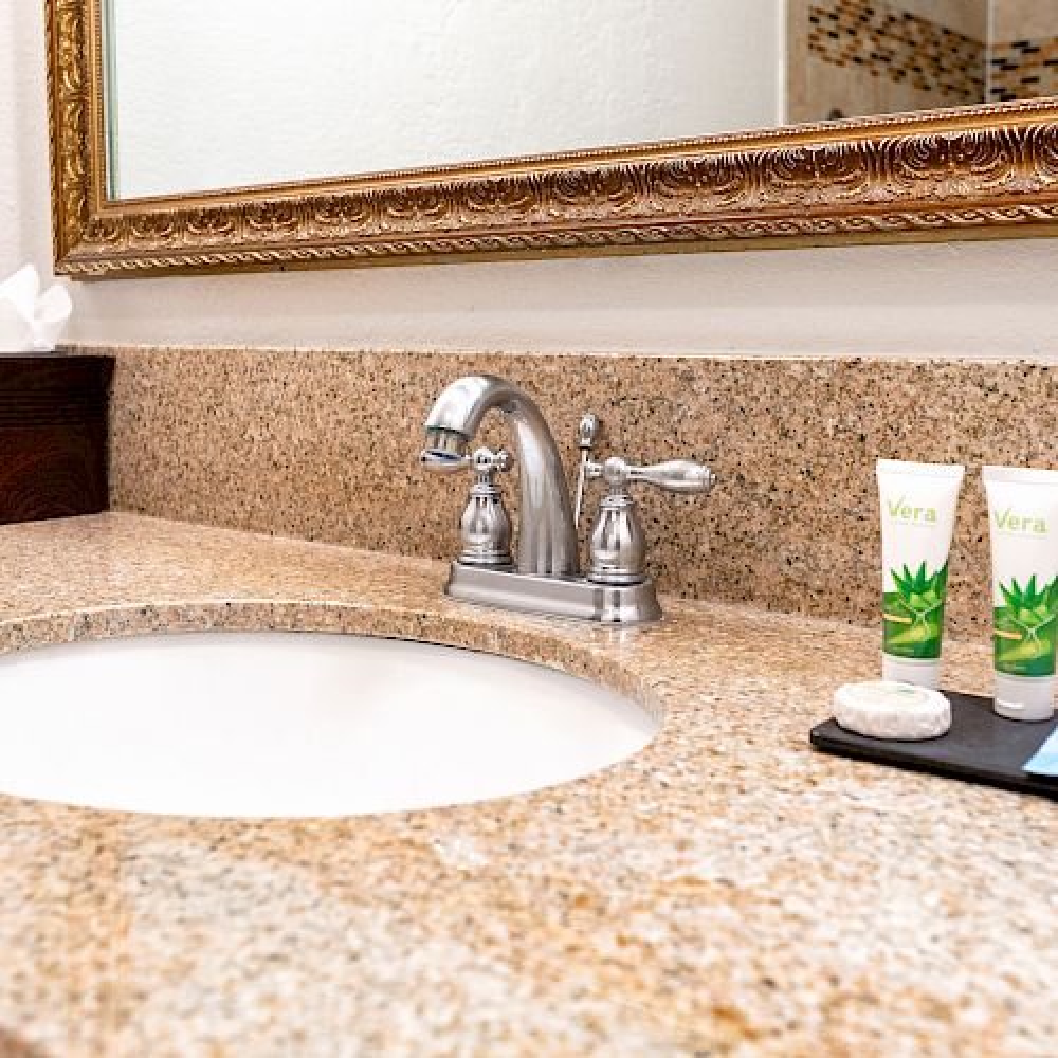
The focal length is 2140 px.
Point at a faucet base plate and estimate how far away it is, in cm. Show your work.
Position in the image: (555, 595)
Opposite edges: (449, 582), (661, 610)
Span in pixels = √((661 - 449)² + (610 - 582)²) = 214 px
Physical span ≈ 13.5 cm
Distance from the camera = focal length · physical span / span in pixels = 2140 · 13.5 / 214 = 135.0 cm
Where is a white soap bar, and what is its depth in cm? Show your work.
Position in the image: (891, 709)
Opposite edges: (834, 703), (951, 718)
Span in pixels = √((951 - 834)² + (718 - 703)²) = 118 px
Physical span ≈ 6.0 cm
Distance from the camera = focal length · physical span / span in pixels = 2140 · 6.0 / 118 = 108.8 cm
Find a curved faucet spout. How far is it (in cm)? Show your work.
Position in the image: (530, 458)
Opposite edges: (455, 381), (576, 570)
Span in pixels = √((576 - 455)² + (570 - 381)²) = 224 px
Physical span ≈ 14.3 cm
Distance from the camera = focal length · physical span / span in pixels = 2140 · 14.3 / 224 = 136.6 cm
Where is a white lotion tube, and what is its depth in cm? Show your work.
Position in the image: (915, 566)
Opposite edges: (910, 682), (919, 464)
Span in pixels = √((919 - 910)² + (682 - 464)²) = 218 px
Physical span ≈ 11.8 cm
Distance from the camera = focal length · physical span / span in pixels = 2140 · 11.8 / 218 = 115.8 cm
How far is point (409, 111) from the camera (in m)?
1.528
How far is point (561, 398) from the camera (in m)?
1.435
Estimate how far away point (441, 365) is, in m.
1.505
